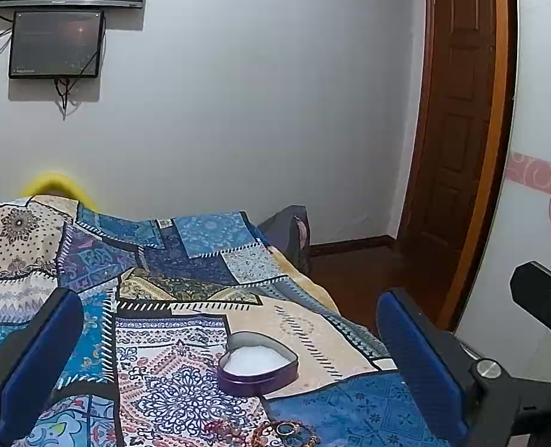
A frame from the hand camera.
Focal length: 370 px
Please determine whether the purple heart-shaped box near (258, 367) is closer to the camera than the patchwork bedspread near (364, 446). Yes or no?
no

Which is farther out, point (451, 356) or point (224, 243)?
point (224, 243)

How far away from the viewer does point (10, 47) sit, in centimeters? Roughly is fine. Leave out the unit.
104

